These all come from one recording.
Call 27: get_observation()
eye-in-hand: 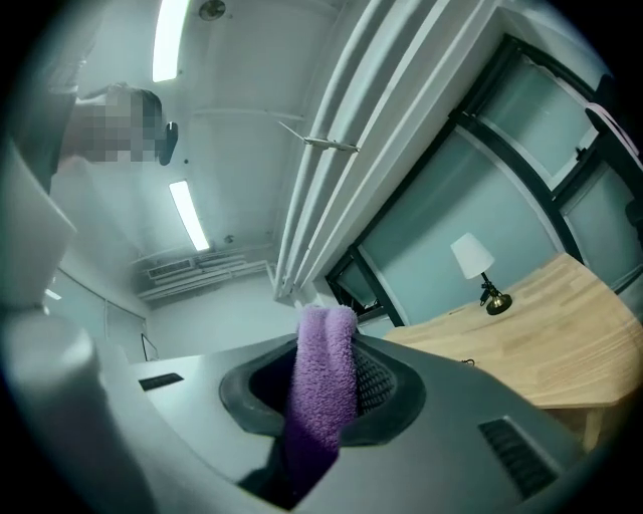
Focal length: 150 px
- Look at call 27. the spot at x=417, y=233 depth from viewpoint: 4.0 feet
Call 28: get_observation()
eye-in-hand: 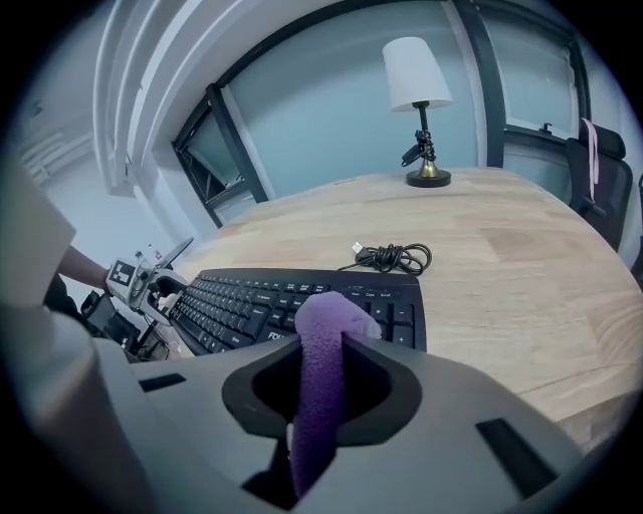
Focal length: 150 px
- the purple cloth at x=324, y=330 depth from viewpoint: 0.3 feet
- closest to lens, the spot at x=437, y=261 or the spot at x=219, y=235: the spot at x=437, y=261
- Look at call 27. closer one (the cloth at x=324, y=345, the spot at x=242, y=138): the cloth at x=324, y=345
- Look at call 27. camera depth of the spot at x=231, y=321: 8.2 feet
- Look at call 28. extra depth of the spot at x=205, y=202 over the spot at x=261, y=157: 1.6 feet
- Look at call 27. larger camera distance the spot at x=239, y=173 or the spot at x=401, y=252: the spot at x=239, y=173
